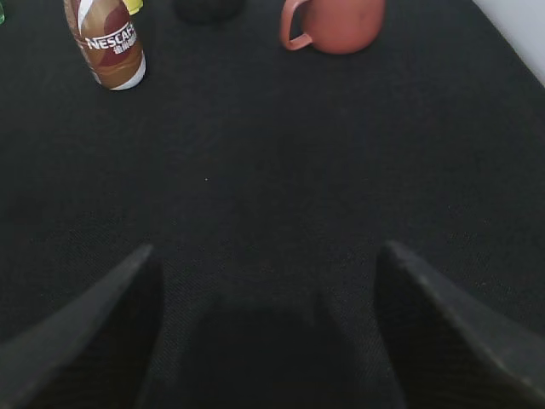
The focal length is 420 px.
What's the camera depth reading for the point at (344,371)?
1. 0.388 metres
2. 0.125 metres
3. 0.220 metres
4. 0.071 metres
3.
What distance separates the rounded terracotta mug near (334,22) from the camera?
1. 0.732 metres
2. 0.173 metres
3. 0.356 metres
3.
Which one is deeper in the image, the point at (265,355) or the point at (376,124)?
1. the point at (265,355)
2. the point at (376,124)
2.
